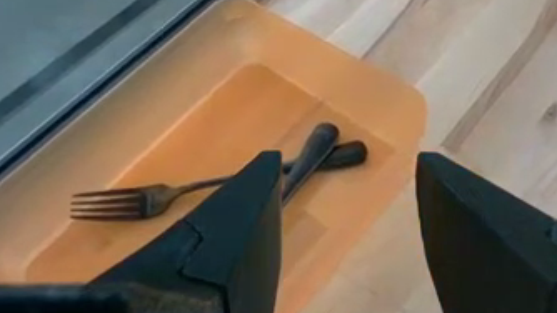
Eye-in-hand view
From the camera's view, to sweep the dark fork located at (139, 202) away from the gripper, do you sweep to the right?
no
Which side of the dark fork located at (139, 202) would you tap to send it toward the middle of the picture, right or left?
left
